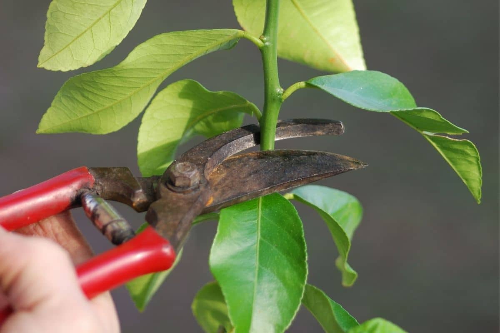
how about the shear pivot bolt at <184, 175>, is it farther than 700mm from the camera no
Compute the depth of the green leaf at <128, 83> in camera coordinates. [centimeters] About 39.6cm.
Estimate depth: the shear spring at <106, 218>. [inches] Estimated at 14.4in.
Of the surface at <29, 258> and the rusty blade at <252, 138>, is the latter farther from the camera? yes
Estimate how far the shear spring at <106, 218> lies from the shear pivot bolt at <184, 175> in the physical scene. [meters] roughly 0.041m
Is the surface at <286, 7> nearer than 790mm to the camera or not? yes
